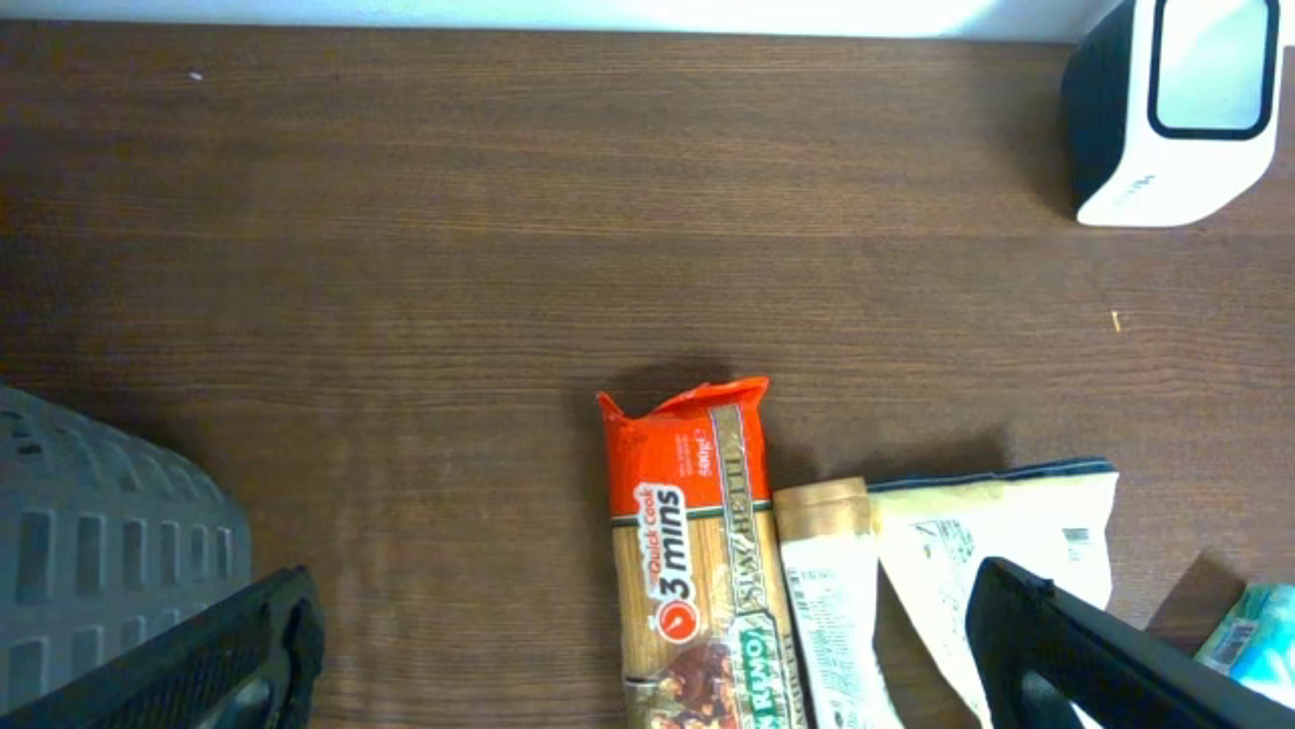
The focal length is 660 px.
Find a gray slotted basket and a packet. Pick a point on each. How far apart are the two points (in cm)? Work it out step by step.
Gray slotted basket: at (124, 529), depth ≈ 23.3 cm
Packet: at (709, 649), depth ≈ 31.1 cm
Difference in the image plane ≈ 23.0 cm
Depth difference = 31.1 − 23.3 = 7.8 cm
Total distance = √(difference in the image plane² + depth difference²) = √(23.0² + 7.8²) = 24.3 cm
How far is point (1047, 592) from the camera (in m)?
0.082
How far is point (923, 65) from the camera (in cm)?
44.6
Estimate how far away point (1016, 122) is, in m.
0.440
